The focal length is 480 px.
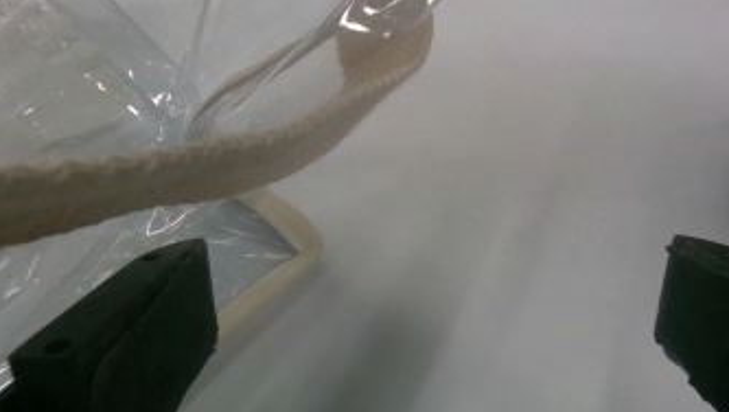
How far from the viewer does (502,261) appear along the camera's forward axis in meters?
0.191

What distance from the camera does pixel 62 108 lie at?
0.221m

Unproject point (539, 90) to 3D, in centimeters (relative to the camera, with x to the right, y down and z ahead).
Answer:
(10.4, -6.8, 27.8)

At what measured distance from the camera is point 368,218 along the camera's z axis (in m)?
0.198

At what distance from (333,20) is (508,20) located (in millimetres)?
123

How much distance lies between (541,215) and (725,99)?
19.3 cm

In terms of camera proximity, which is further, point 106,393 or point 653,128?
point 653,128

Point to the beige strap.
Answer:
[143, 178]

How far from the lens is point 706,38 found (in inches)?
13.93

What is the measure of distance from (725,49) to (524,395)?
0.343 meters

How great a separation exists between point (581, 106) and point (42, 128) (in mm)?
273

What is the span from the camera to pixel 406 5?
327mm

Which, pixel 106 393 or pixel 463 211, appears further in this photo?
pixel 463 211

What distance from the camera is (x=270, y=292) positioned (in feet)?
0.523

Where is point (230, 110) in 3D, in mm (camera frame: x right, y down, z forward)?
(-64, -46, 235)

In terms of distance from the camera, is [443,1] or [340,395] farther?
[443,1]

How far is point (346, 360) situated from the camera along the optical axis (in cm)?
15.6

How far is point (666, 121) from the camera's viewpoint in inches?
10.80
